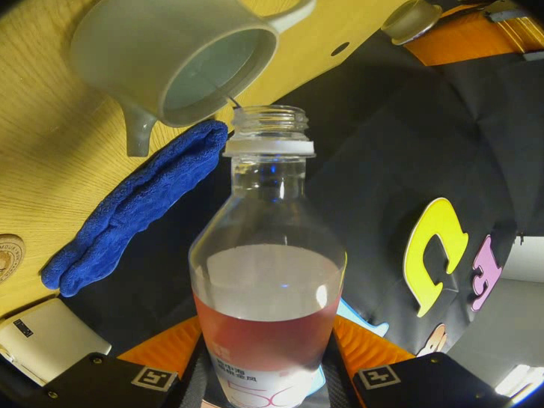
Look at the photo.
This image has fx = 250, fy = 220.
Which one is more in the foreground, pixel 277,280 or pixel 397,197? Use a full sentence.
Between pixel 277,280 and pixel 397,197, the lens is nearest to pixel 277,280.
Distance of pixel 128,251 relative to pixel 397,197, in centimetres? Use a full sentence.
The real-world distance between pixel 397,197 and pixel 128,251 is approximately 59.5 centimeters.
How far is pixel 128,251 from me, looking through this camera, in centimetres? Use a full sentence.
The photo places pixel 128,251 at a depth of 36.0 centimeters.
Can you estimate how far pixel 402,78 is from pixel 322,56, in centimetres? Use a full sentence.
The vector from pixel 322,56 to pixel 402,78 has a length of 29.8 centimeters.
